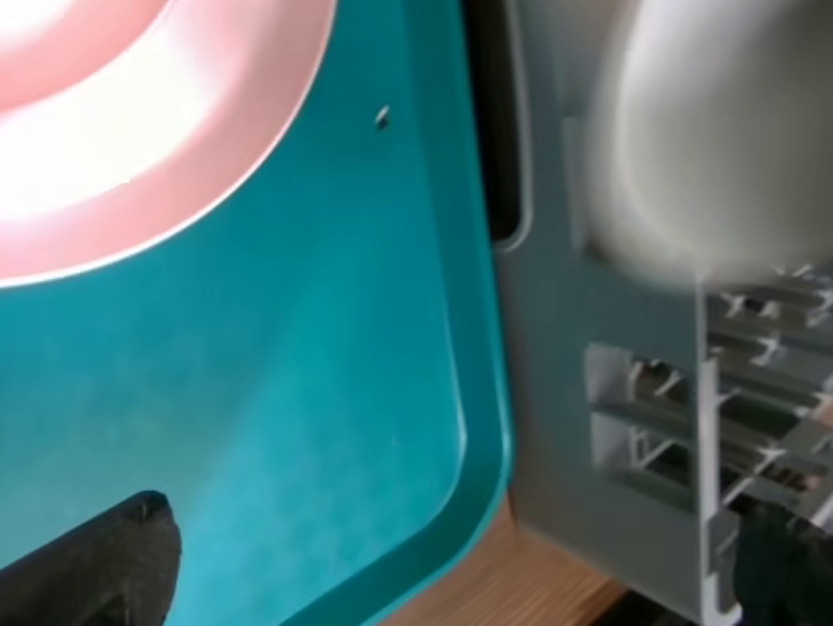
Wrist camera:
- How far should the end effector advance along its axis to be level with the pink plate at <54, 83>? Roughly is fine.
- 102 millimetres ahead.
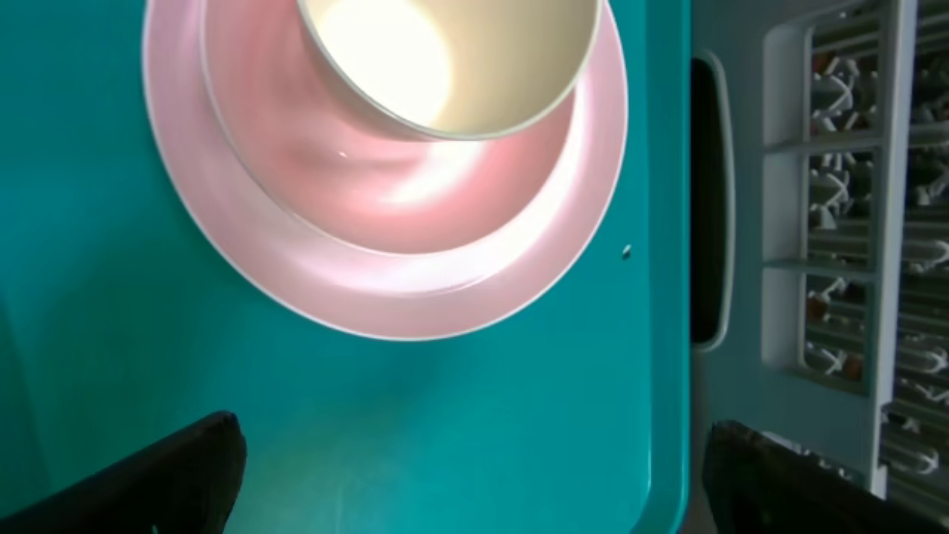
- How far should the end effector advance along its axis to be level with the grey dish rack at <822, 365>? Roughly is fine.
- 103 millimetres ahead.
